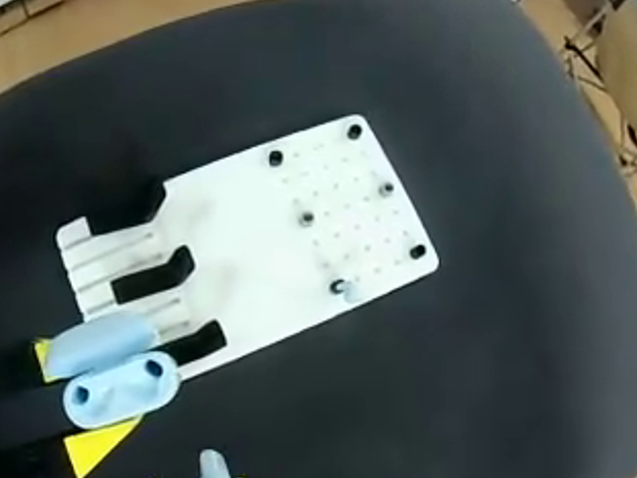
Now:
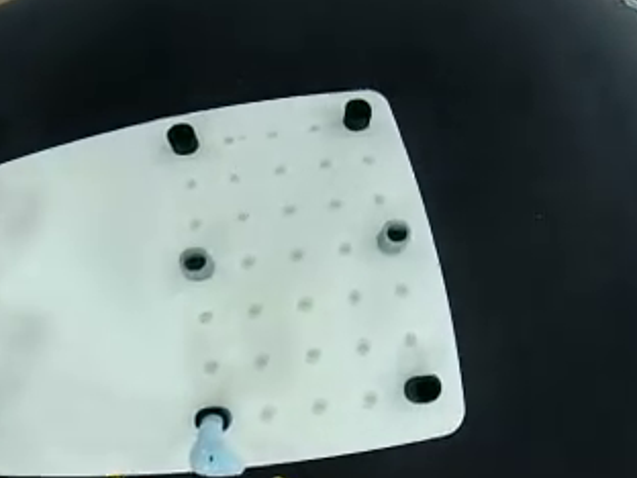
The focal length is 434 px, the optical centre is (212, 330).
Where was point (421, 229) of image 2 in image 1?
[396, 183]
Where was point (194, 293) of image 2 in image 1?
[307, 232]
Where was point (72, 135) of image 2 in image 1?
[201, 161]
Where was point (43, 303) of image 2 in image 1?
[229, 256]
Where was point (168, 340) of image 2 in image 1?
[304, 257]
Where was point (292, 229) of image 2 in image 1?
[341, 194]
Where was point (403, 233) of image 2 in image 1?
[390, 187]
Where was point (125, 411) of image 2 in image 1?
[294, 296]
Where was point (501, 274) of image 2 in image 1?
[436, 194]
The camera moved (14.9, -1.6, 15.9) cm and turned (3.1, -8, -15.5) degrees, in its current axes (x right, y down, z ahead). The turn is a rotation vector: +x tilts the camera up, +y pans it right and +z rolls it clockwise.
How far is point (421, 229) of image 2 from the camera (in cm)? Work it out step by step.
Match in image 1: (396, 183)
Lens distortion: too large to triangulate
Depth ~ 16.2 cm
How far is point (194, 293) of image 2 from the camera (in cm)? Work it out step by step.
Match in image 1: (307, 232)
Lens distortion: small
Corrected for the turn = (307, 232) rotated by (-3.1, 8, 15.5) degrees = (392, 290)
Disparity in x = 392 - 194 = 198 px
Pixels from centre = 392 - 212 = 180 px
Depth = (focal length * move right - pixels from centre * move ahead) / disparity = (434 * 14.9 - 180 * 15.9) / 198 = (6466.6 - 2862) / 198 = 3604.6 / 198 = 18.2 cm
